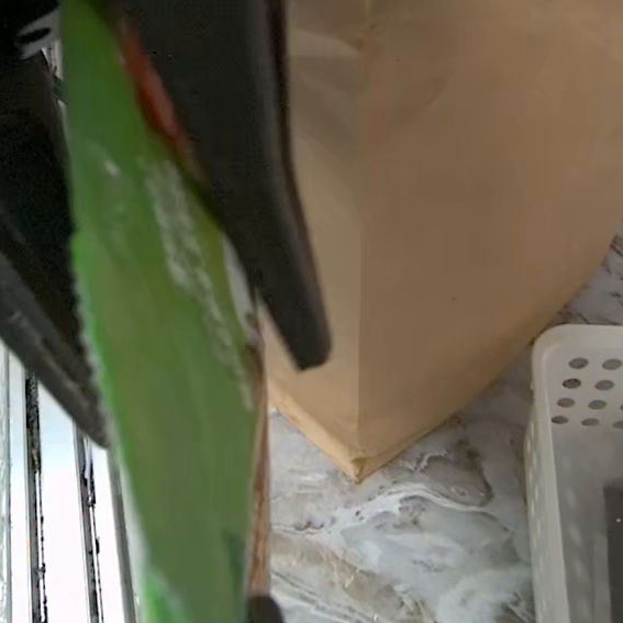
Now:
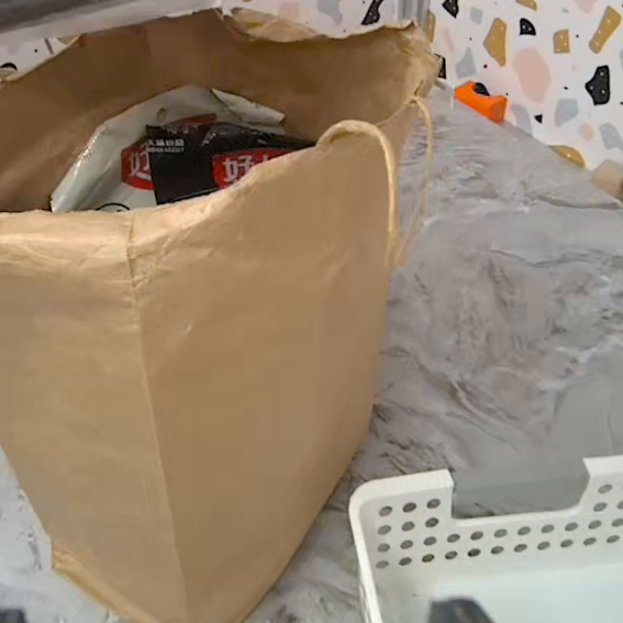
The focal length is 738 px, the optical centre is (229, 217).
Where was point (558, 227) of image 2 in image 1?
out of view
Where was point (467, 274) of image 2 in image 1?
out of view
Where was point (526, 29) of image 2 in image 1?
out of view
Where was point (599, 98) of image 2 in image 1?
out of view
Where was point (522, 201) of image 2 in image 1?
out of view
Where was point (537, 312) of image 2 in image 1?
out of view
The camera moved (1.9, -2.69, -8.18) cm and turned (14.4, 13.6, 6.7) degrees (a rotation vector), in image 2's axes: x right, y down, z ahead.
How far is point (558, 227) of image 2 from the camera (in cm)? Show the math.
Same point in image 1: out of view, so can't triangulate
Depth ≈ 73.5 cm
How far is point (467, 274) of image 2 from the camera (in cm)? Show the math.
Same point in image 1: out of view, so can't triangulate
Depth ≈ 69.4 cm
